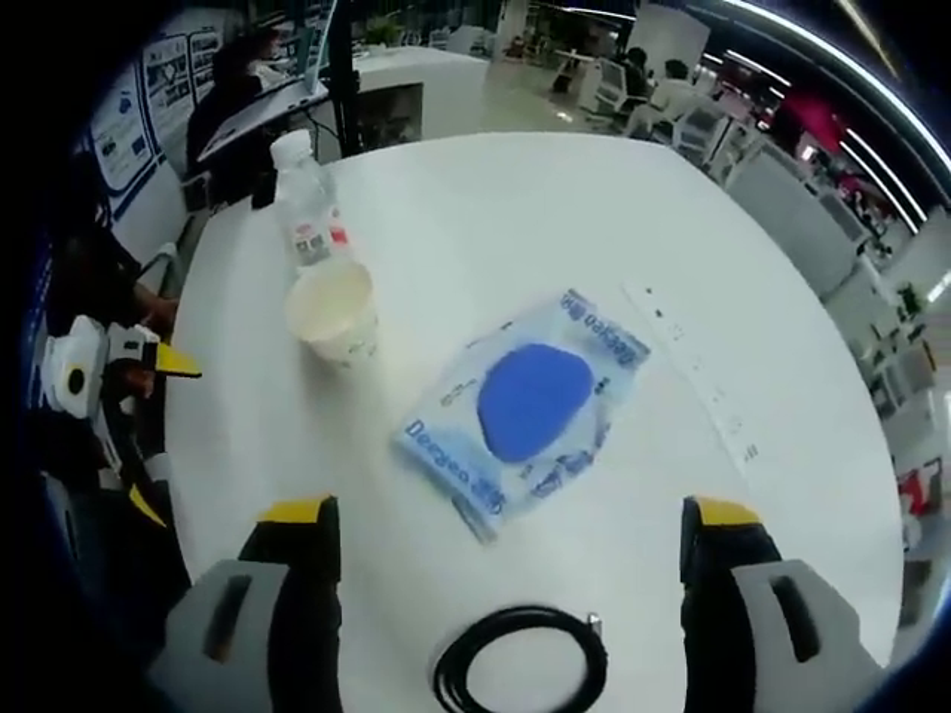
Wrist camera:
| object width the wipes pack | 5.3in |
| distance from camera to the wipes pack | 9.4in |
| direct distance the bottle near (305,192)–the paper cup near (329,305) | 3.6in |
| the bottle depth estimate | 6.8in |
